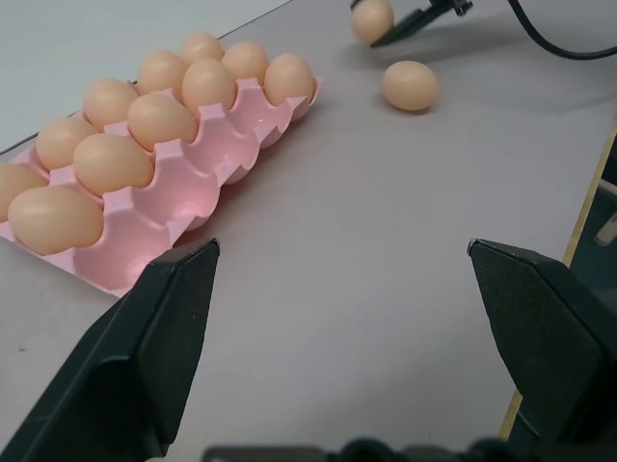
pixel (174, 84) camera depth: 275 mm
pixel (250, 162) observed depth: 242 mm
camera range to pixel (200, 57): 298 mm
pixel (248, 130) distance to camera: 271 mm
pixel (174, 84) / pixel (377, 389) distance: 244 mm
